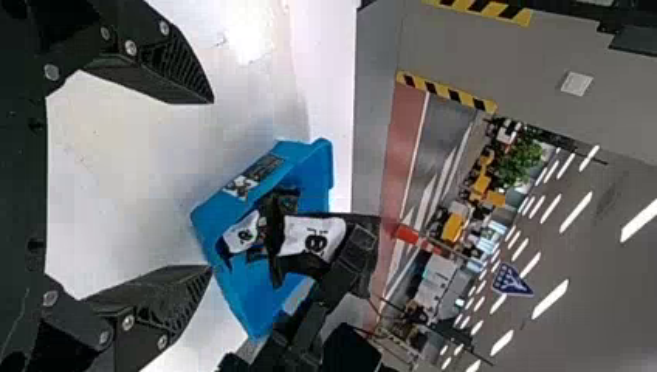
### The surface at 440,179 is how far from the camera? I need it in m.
6.156 m.

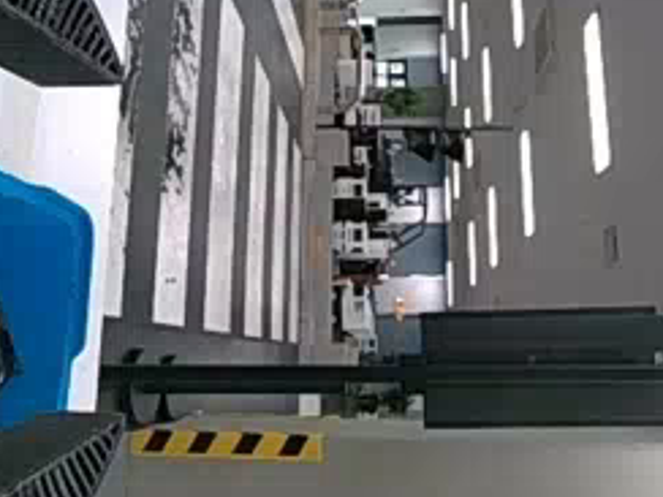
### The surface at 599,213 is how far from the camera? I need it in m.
4.627 m.

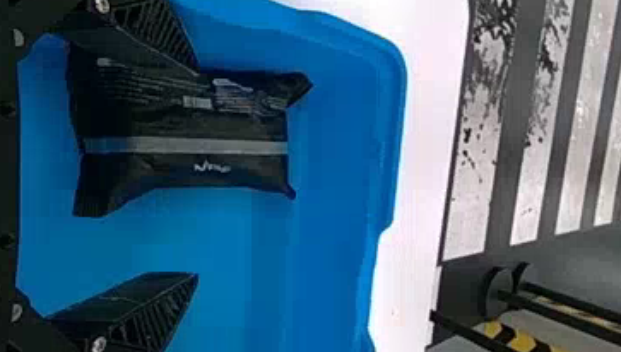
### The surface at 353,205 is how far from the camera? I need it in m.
0.251 m.

